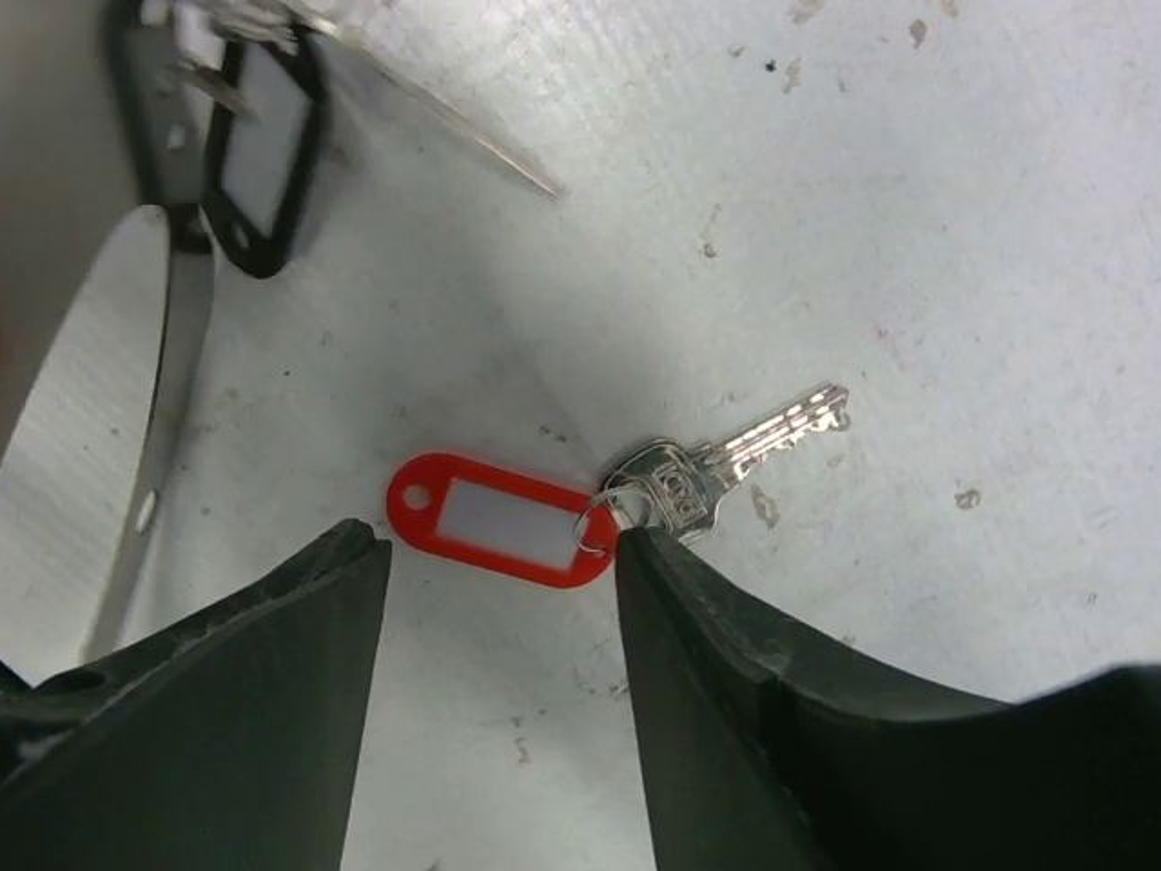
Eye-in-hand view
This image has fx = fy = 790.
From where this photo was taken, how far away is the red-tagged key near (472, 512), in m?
0.164 meters.
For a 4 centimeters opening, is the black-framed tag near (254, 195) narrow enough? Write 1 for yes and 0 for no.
1
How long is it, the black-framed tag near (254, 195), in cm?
3.8 centimeters.
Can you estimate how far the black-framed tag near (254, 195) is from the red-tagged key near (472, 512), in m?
0.074 meters.
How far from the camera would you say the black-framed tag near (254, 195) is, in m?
0.139 meters.
